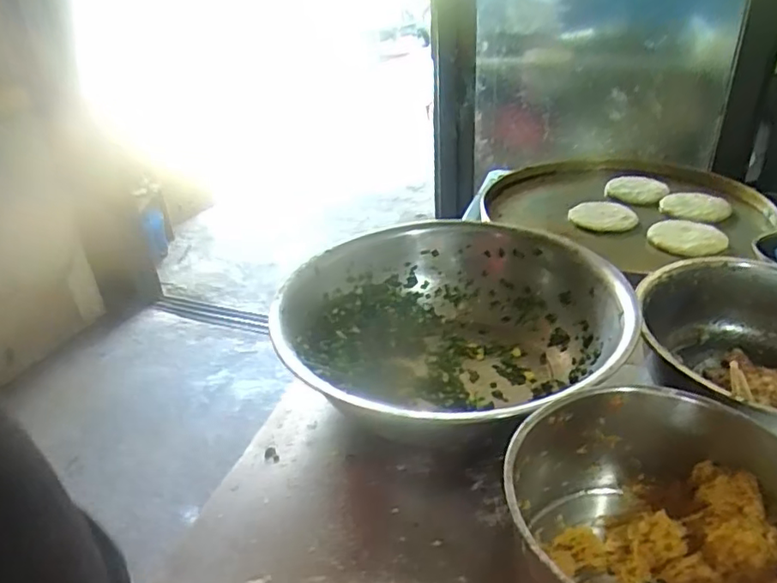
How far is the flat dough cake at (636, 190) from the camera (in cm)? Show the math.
Endpoints: (604, 187), (669, 193)
True span ≈ 13.5 cm
Span in the image = √((669 − 604)² + (193 − 187)²) = 65 px
Focal length ≈ 600 px
Distance = focal length × true span ÷ span in the image = 600 × 13.5 ÷ 65 = 124.6 cm
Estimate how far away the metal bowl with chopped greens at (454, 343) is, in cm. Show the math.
Endpoints: (293, 376), (617, 268)
True span ≈ 39.4 cm
Span in the image = √((617 − 293)² + (376 − 268)²) = 342 px
Distance = focal length × true span ÷ span in the image = 600 × 39.4 ÷ 342 = 69.1 cm
